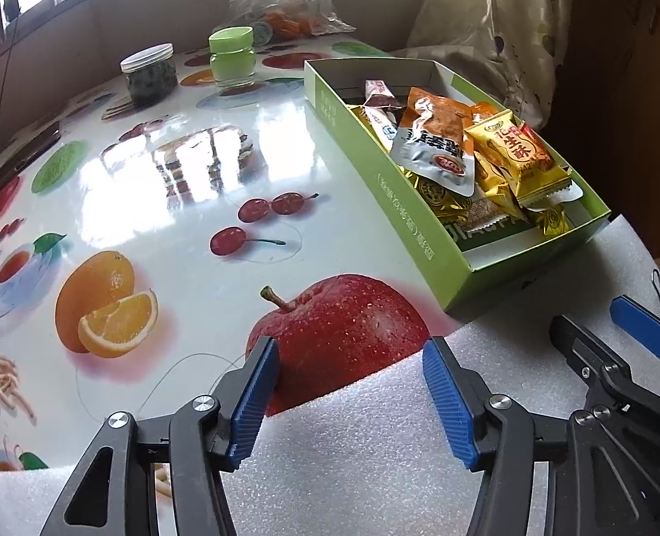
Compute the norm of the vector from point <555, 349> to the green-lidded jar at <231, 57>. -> About 38.0 cm.
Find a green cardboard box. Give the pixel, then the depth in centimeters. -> <400, 210>, 15.3 cm
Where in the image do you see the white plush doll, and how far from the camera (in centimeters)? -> This photo doesn't show any white plush doll.
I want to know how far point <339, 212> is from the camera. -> Looks like 17.3 cm.
